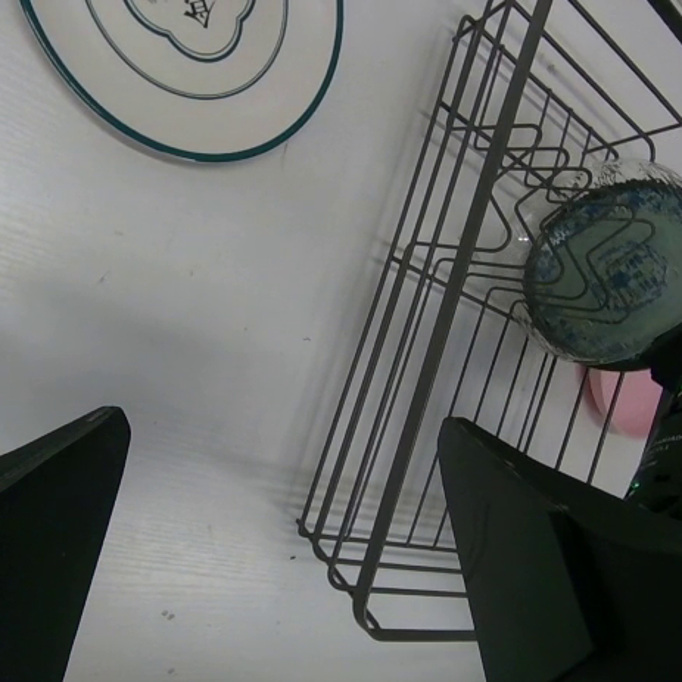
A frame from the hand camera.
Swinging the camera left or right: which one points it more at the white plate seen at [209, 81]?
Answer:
Left
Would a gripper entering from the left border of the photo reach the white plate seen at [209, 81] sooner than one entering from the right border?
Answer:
Yes
